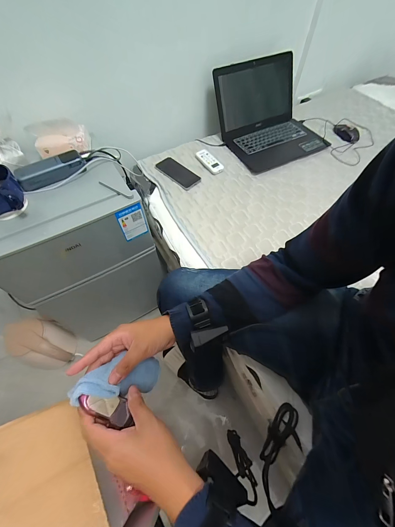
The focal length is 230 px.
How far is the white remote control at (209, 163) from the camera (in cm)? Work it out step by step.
Edges: (198, 151), (220, 172)
True span parallel to the image plane ~ 11.3 cm
Span in the image = sqrt((220 - 198)**2 + (172 - 151)**2) = 30 px
Depth = focal length * true span / span in the image = 230 * 11.3 / 30 = 86.6 cm
